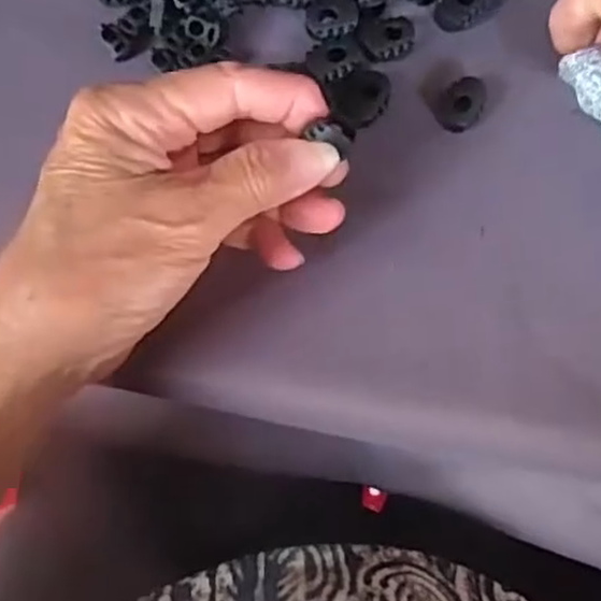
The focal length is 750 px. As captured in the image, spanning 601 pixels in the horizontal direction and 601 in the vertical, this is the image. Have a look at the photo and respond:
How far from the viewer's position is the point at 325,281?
29.9 centimetres

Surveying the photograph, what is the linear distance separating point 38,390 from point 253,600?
0.445 feet

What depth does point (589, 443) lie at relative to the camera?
303mm

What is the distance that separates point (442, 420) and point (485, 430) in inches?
0.70

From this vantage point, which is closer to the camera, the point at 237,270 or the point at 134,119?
the point at 134,119

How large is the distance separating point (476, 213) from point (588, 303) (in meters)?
0.058

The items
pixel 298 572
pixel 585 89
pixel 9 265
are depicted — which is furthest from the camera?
pixel 298 572

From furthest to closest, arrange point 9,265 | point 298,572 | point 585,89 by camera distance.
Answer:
point 298,572 > point 585,89 > point 9,265

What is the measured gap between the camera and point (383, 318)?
0.991ft

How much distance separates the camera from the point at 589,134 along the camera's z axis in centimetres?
29.8

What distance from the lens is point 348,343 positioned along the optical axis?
1.001 ft

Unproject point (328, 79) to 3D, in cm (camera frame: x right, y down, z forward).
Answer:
(1.1, -9.0, 30.4)

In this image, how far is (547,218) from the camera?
0.301 m

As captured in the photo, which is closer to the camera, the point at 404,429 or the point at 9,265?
the point at 9,265

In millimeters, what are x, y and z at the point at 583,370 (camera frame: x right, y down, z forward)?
(114, 28, 299)

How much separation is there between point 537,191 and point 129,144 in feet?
0.536

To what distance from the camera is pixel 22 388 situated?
226mm

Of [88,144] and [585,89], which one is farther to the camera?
[585,89]

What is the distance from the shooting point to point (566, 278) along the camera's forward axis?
0.981ft

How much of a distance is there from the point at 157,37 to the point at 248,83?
8.1 cm

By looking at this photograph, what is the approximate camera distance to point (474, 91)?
0.303m

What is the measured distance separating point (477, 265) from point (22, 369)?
0.574ft

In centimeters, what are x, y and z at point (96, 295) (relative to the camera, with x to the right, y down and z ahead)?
(-5.8, -0.2, 21.7)
